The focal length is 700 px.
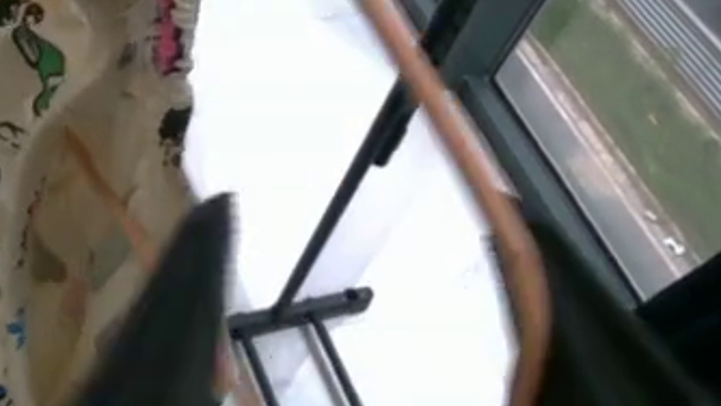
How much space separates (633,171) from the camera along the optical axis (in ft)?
5.373

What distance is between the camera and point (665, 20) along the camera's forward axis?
61.30 inches

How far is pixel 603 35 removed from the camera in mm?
1688

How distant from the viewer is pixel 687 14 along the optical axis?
151.6 cm

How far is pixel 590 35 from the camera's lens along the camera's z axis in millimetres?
1717

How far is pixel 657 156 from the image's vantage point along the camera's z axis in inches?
62.37

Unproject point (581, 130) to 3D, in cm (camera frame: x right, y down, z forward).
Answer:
(53.4, -17.4, 175.4)

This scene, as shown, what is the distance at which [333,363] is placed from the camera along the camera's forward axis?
1392 millimetres

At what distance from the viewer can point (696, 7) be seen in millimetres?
1497

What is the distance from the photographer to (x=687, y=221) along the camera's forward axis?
5.030 feet
